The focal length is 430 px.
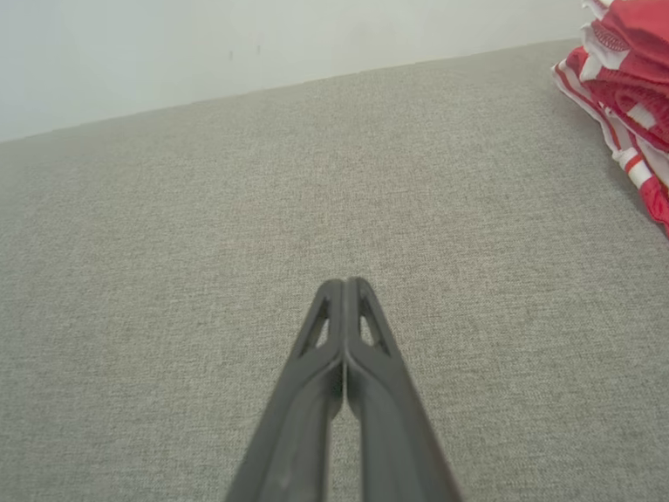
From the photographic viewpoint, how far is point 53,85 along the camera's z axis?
2.129 feet

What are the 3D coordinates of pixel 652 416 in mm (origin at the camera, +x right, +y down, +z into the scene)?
(112, 58, 137)

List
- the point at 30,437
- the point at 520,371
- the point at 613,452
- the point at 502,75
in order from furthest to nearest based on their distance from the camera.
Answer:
the point at 502,75
the point at 30,437
the point at 520,371
the point at 613,452

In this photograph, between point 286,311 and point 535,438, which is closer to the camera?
point 535,438

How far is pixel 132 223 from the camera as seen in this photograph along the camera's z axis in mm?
274

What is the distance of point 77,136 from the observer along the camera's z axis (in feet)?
1.400

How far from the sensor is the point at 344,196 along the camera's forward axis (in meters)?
0.253

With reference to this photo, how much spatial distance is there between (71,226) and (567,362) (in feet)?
0.977

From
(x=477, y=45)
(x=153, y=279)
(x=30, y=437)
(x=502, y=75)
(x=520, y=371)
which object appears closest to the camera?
(x=520, y=371)

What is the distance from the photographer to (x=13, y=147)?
1.447 feet

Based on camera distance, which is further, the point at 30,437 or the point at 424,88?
the point at 424,88

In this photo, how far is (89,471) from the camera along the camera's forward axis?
0.552 feet

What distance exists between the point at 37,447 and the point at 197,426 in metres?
0.073

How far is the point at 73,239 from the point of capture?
0.275 metres

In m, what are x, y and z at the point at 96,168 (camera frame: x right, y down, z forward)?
(-0.188, -0.065, 0.350)

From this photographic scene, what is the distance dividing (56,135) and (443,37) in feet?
1.569

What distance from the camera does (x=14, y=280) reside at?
25.7 centimetres

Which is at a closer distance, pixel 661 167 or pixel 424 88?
pixel 661 167

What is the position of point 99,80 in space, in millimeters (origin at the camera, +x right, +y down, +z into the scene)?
(-337, -244, 642)

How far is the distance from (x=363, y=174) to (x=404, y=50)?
405 mm

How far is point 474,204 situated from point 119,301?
195mm

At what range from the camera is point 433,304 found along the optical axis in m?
0.189

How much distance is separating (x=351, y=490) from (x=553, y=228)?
0.155 metres
